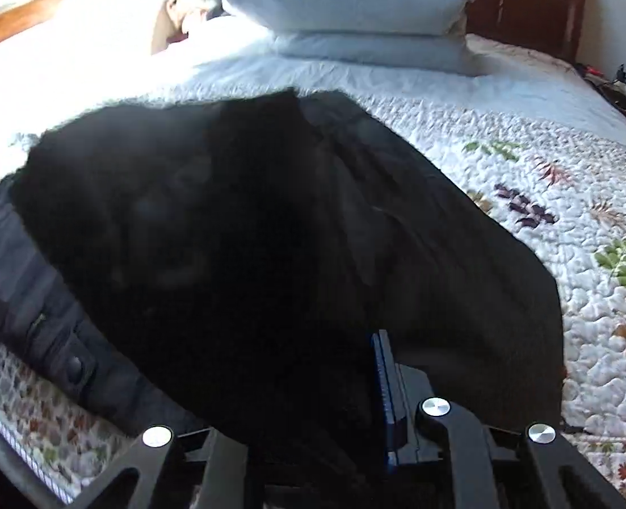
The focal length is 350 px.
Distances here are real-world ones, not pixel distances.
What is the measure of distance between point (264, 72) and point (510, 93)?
59.8cm

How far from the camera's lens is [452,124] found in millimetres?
505

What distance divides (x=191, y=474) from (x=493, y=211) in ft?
1.13

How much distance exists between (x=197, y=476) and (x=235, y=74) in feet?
2.97

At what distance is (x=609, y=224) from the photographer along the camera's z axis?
11.50 inches

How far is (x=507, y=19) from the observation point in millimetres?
1169

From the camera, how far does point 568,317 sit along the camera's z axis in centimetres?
21.7

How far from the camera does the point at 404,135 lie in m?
0.47

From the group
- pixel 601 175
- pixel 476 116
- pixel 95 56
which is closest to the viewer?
pixel 601 175

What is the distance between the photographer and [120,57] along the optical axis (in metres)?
1.43

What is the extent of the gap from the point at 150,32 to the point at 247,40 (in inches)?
39.83

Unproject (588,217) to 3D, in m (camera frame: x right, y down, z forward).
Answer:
(0.309, -0.043, 0.304)

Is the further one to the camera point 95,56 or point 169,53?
point 95,56

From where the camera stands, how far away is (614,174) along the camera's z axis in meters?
0.37

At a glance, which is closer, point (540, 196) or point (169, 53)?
point (540, 196)

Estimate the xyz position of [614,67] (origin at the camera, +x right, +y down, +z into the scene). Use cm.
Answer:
(147.8, -95.3, 106.0)

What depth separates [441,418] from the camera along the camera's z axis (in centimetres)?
6.9

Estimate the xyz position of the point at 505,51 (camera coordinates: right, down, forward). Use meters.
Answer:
(0.737, -0.809, 1.051)

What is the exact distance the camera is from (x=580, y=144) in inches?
17.42

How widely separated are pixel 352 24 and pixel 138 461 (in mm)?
947

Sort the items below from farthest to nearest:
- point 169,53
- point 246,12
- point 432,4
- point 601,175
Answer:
point 169,53 > point 246,12 > point 432,4 > point 601,175

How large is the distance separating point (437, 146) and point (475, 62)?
55.8 centimetres

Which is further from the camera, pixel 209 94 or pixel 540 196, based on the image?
pixel 209 94
